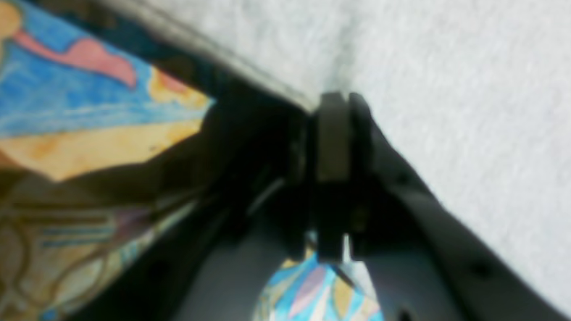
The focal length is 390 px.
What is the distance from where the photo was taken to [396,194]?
7.9 cm

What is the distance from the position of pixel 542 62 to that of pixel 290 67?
13.3 centimetres

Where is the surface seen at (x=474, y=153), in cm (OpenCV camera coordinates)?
(7.7, -0.3, 15.2)

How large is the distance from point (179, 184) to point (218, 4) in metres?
0.04

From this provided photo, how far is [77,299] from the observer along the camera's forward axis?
93 millimetres

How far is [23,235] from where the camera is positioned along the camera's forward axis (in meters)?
0.09

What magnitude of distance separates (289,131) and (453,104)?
0.249 ft

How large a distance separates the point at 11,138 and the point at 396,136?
102mm

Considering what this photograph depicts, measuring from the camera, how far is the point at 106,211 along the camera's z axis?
93 millimetres

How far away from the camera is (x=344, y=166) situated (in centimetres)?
9.2

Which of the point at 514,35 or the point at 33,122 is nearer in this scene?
the point at 33,122

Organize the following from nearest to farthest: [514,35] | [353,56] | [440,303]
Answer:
[440,303], [353,56], [514,35]

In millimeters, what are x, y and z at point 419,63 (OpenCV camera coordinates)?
(46, -33, 129)

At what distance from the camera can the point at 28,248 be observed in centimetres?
8.7

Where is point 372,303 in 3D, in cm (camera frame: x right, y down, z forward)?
(3.2, 5.2, 14.3)

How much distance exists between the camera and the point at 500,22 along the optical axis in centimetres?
14.7

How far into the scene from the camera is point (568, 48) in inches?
6.93

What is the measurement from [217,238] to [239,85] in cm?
4.3

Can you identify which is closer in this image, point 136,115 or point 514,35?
point 136,115

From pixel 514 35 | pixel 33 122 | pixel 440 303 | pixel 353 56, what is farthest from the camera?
pixel 514 35

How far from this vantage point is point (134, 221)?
96mm

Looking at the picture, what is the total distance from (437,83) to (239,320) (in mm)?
101

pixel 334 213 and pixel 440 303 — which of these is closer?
pixel 440 303
